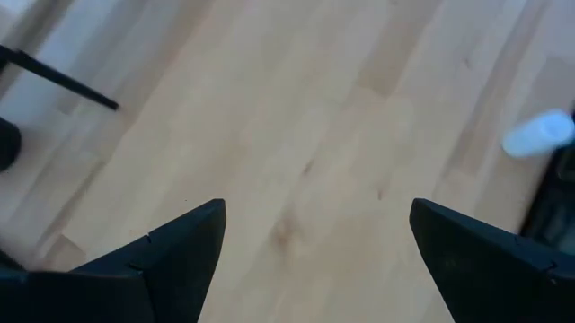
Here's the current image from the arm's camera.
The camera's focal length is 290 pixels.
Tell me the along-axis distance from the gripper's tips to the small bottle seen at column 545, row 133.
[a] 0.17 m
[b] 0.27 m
[a] 0.17 m
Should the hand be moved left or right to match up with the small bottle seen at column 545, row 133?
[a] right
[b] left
[a] right
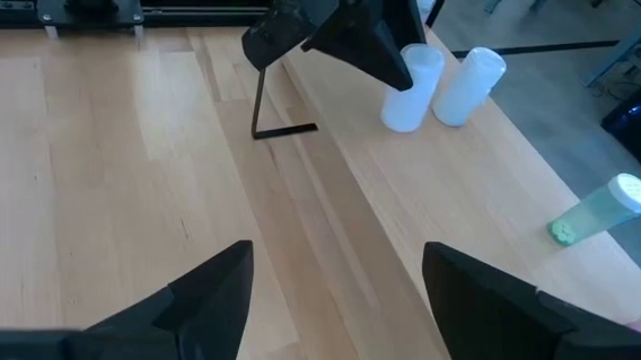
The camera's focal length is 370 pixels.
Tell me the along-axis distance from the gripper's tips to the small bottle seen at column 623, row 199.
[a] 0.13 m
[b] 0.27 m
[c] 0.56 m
[a] 0.13 m
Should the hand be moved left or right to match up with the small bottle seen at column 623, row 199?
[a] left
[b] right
[b] right
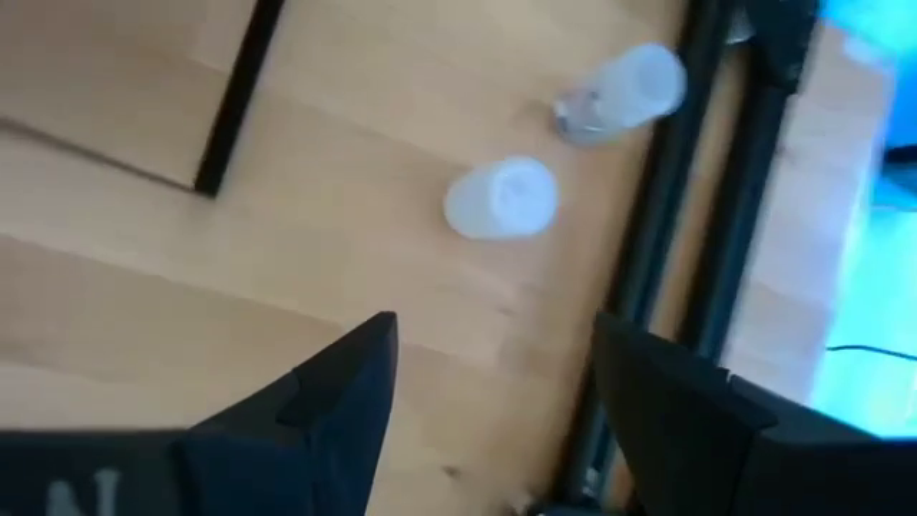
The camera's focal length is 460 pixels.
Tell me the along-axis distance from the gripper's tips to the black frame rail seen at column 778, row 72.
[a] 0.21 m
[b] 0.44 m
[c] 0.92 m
[a] 0.21 m
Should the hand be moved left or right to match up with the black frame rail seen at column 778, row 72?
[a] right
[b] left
[a] right
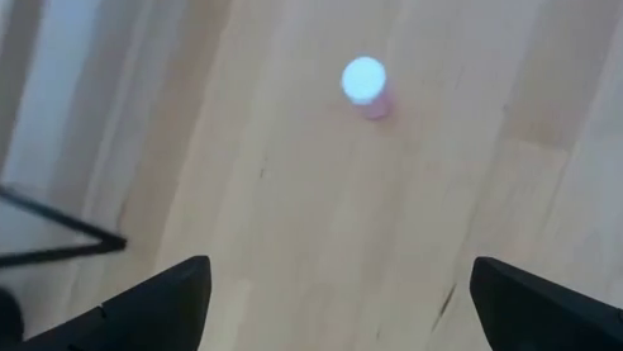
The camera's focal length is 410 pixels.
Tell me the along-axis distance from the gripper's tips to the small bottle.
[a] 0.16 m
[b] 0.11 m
[a] 0.16 m
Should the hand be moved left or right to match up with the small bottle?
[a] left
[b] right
[b] right
